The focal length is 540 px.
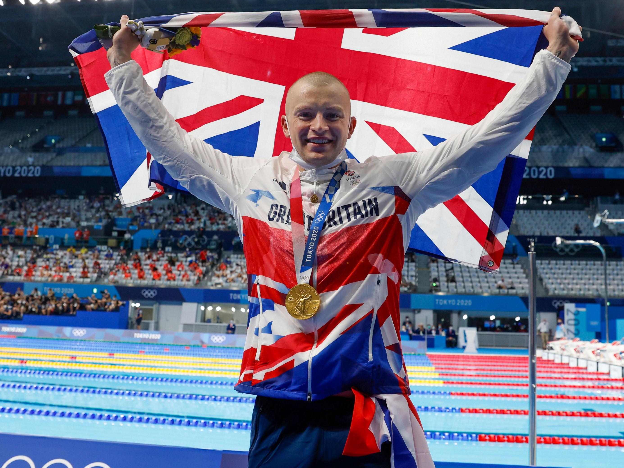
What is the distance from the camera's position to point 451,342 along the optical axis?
19681 mm

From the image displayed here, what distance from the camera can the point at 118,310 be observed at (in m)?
19.6

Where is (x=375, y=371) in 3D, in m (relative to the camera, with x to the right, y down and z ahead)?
(0.15, 0.33, 1.29)

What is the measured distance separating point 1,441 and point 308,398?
6.73 ft

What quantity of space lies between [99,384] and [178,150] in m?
8.27

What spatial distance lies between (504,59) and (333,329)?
1.85 metres

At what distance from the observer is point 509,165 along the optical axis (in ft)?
7.66

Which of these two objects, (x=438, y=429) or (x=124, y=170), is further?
(x=438, y=429)

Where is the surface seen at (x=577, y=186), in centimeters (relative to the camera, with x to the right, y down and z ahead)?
(1437, -254, 2909)

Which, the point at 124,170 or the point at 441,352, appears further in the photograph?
the point at 441,352

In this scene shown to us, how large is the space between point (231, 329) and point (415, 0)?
14096 millimetres

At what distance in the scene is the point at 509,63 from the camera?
255cm

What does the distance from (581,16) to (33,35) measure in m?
23.8

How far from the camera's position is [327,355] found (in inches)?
50.3

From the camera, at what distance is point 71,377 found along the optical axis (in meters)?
9.29

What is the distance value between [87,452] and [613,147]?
30967 millimetres

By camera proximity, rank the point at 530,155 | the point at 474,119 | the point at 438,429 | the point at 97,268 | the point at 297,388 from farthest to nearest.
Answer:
1. the point at 530,155
2. the point at 97,268
3. the point at 438,429
4. the point at 474,119
5. the point at 297,388

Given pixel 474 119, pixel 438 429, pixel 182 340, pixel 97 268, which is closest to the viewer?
pixel 474 119

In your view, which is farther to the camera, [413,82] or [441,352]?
[441,352]

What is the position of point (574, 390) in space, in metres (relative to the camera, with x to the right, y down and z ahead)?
(4.54, 2.70, 9.28)

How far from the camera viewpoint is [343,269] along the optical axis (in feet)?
4.41

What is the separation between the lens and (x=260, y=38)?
9.53 ft

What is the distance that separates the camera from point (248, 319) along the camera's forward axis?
60.4 inches
